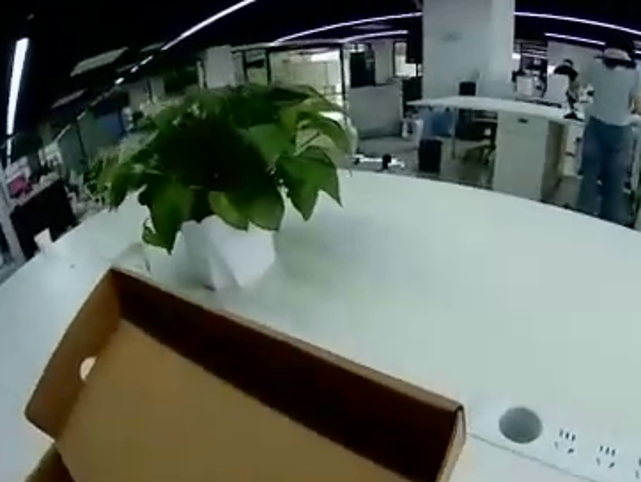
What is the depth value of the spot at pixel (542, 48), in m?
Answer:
4.666 m
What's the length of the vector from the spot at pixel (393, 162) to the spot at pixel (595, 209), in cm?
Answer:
183.8 cm
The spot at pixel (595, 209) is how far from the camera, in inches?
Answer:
82.0 in
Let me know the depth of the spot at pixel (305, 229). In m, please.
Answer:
0.728 m
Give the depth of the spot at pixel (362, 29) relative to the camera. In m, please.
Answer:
5.550 m
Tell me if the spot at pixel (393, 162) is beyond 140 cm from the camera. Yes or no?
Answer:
yes
